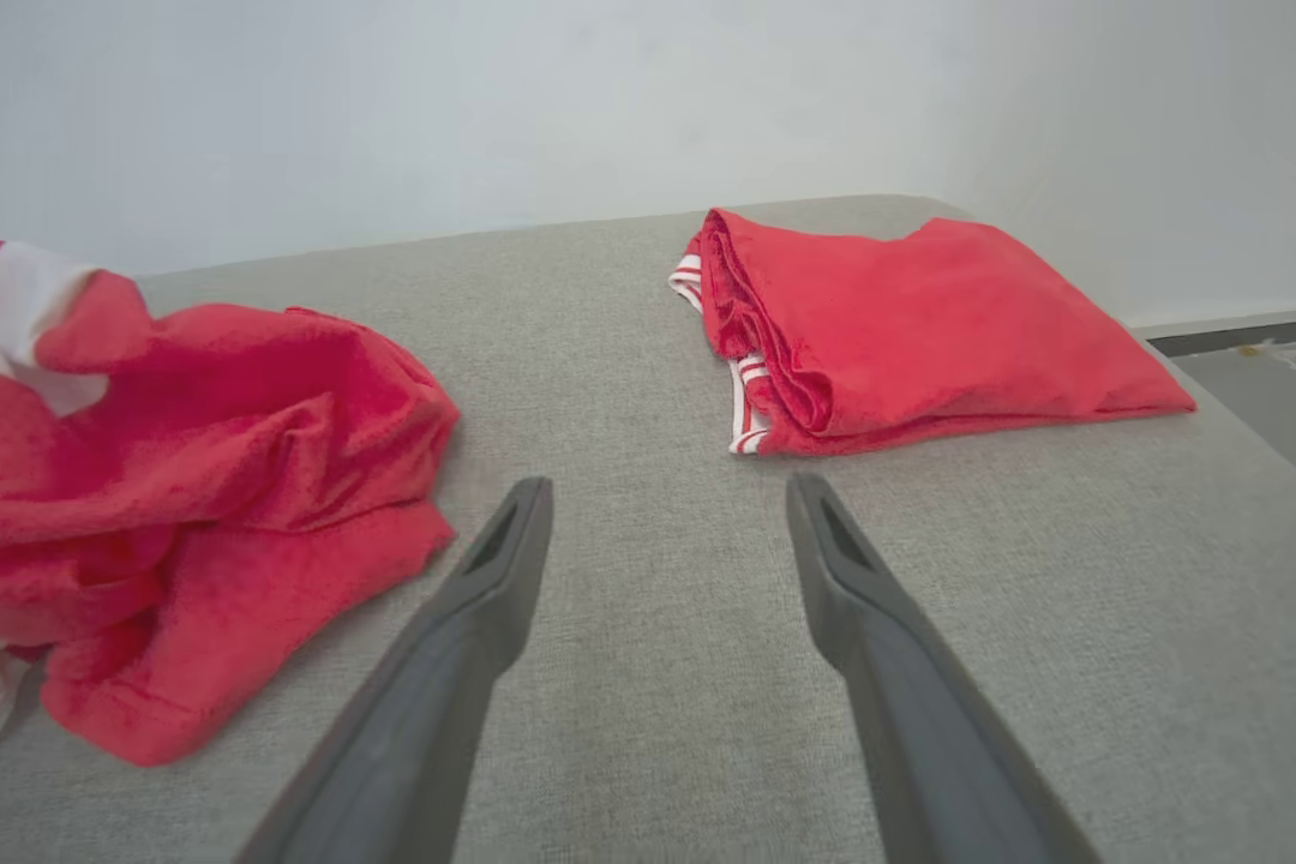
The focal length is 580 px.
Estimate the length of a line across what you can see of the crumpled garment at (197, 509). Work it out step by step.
Actual size: about 12.6 cm
Edges: (51, 324), (303, 642)
Size in the image = sqrt((303 - 51)^2 + (642 - 324)^2) = 406 px
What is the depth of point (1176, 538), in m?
0.22
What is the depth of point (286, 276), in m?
0.38
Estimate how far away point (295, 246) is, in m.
0.57
